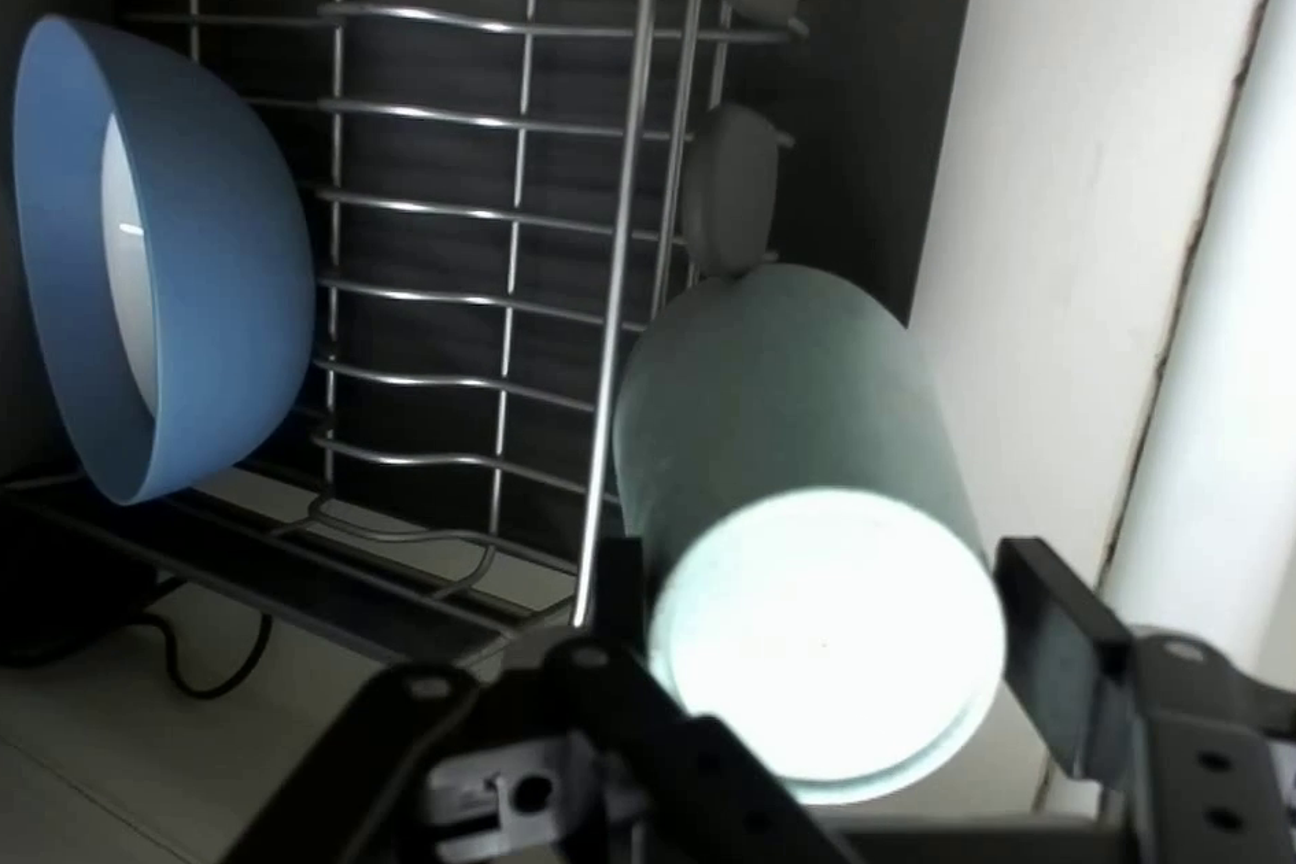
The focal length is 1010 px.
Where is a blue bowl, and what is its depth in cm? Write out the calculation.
Pixel: (221, 226)
Edge pixels: (133, 36), (201, 478)
Apparent size = √((201 - 133)² + (478 - 36)²) = 447 px
Physical size ≈ 15.9 cm
Distance from the camera = focal length · physical size / apparent size = 1010 · 15.9 / 447 = 35.9 cm
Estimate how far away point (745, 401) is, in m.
0.178
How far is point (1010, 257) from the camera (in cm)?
32.2
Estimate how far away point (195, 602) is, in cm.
56.2
